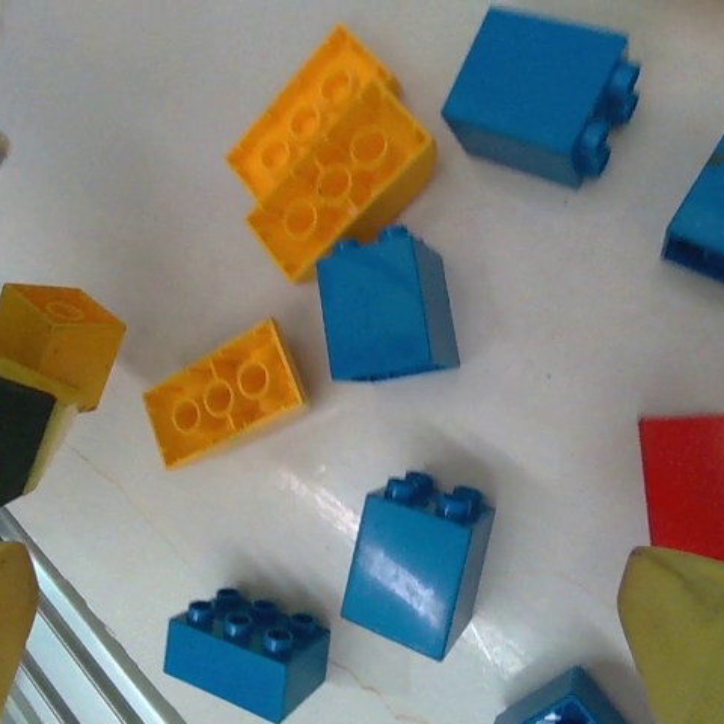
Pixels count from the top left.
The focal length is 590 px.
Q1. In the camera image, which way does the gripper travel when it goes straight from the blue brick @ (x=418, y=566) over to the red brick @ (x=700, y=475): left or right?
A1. right

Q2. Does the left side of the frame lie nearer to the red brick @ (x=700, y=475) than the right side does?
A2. no

